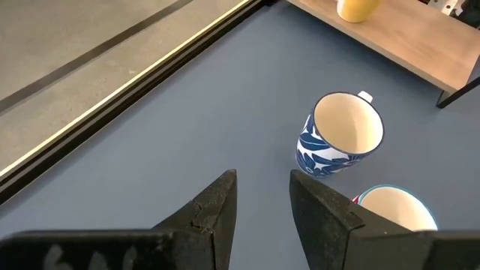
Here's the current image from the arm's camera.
The nearer to the camera, of the orange mug near (357, 13) and the red-and-white patterned mug near (387, 199), is the red-and-white patterned mug.
The span of the blue-patterned mug near (342, 132) from edge to edge is ten centimetres.
